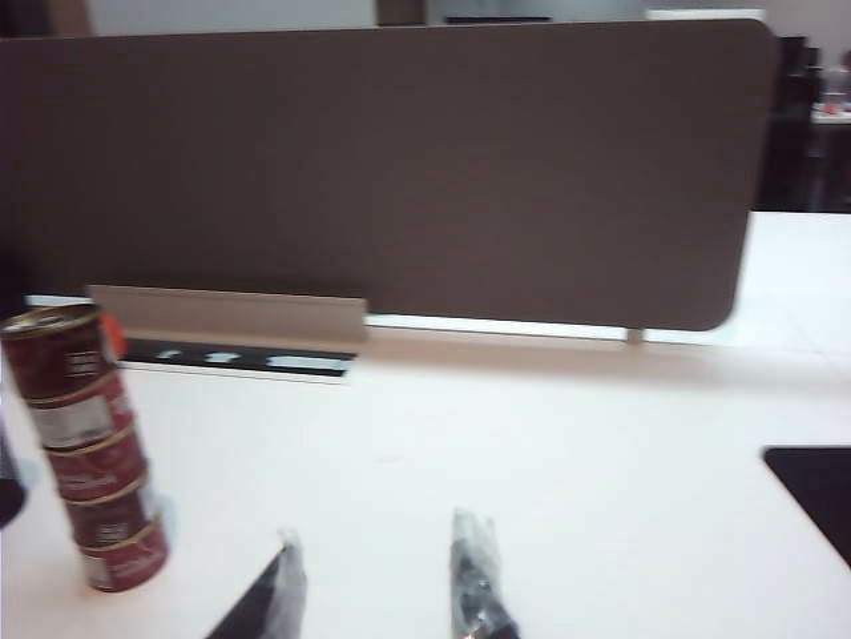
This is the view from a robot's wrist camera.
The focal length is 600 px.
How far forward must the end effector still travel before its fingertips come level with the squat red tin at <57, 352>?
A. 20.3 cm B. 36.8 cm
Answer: A.
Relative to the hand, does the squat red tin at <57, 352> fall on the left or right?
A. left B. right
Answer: A.
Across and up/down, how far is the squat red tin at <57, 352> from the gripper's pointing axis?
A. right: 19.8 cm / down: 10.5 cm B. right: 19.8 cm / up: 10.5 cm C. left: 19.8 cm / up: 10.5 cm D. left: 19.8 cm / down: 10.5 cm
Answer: D.
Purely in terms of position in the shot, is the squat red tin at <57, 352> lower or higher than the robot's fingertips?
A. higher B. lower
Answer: A.
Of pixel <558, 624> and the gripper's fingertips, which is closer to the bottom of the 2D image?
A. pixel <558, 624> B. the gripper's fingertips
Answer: A.
